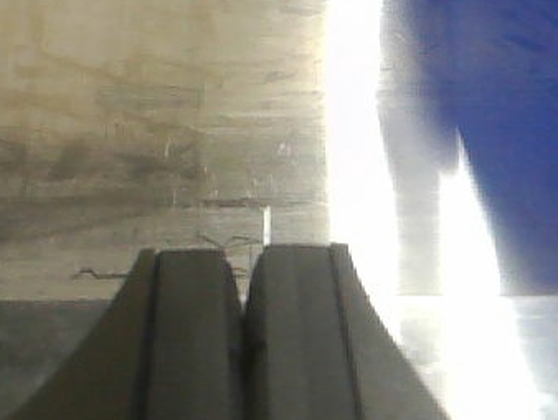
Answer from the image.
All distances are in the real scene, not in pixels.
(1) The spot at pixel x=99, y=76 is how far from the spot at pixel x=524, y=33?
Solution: 139 mm
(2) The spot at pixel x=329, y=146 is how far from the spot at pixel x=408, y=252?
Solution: 44 mm
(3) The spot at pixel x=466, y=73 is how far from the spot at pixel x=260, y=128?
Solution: 71 mm
